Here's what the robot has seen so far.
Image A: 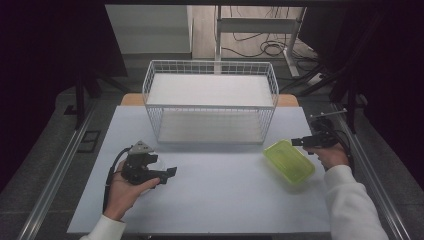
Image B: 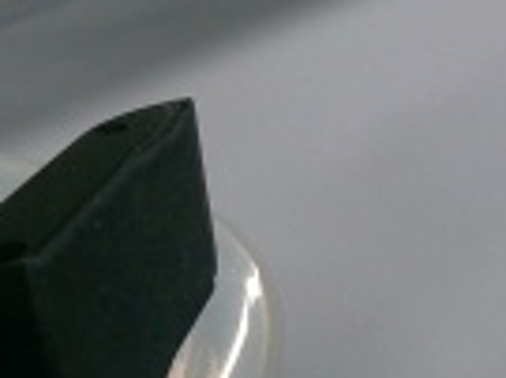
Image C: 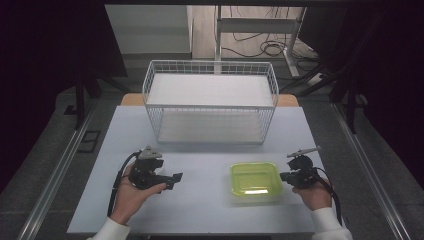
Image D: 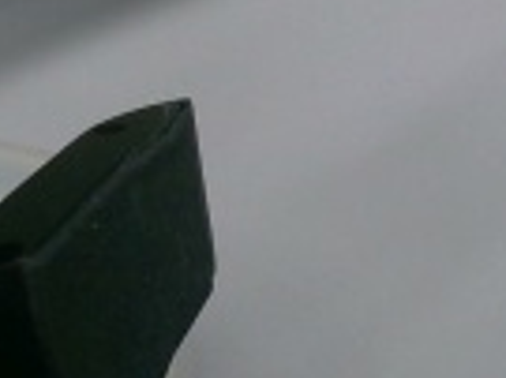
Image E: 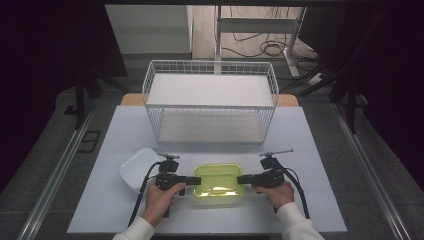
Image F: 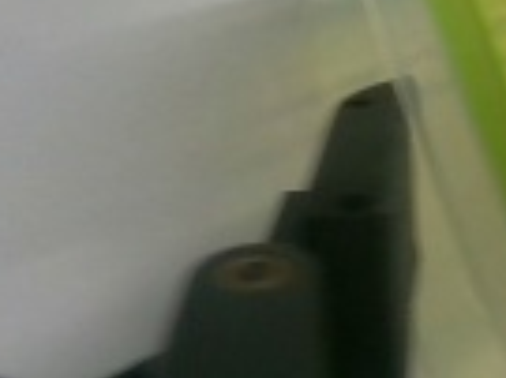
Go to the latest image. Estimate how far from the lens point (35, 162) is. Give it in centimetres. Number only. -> 11.6
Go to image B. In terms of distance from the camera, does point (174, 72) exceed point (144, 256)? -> yes
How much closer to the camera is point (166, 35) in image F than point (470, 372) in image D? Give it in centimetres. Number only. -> 6.3
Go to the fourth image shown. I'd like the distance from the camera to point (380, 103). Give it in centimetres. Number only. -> 22.3
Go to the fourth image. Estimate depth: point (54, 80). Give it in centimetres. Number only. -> 22.9
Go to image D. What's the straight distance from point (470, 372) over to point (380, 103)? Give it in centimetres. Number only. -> 7.7
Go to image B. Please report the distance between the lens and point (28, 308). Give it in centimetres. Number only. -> 7.7
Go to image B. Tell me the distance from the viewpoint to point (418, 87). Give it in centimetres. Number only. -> 24.7
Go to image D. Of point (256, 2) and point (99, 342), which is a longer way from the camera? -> point (256, 2)
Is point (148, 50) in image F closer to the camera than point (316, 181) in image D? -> yes
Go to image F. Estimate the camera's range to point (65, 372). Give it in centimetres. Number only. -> 11.3
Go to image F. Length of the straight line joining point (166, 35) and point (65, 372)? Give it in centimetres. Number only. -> 5.0
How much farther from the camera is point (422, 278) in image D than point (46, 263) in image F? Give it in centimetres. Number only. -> 8.7
